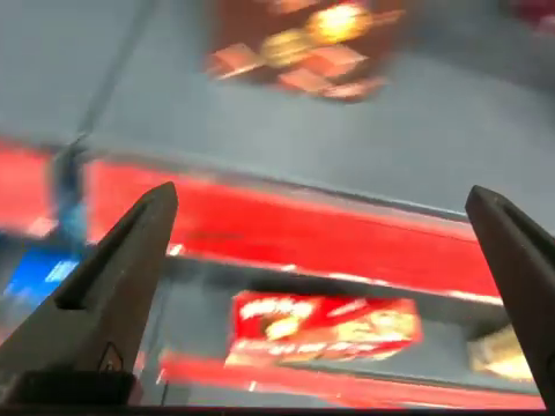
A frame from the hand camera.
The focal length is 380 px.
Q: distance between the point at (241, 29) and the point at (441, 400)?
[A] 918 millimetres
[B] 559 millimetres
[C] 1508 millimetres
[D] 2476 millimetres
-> [B]
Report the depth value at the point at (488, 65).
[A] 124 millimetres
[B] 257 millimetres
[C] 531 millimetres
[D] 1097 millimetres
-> [B]
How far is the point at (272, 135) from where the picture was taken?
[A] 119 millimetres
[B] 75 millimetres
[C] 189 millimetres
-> [C]
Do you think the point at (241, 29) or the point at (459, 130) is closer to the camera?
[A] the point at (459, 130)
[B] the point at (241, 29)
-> [B]
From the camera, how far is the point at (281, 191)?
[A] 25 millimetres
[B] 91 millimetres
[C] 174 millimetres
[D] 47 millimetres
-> [C]
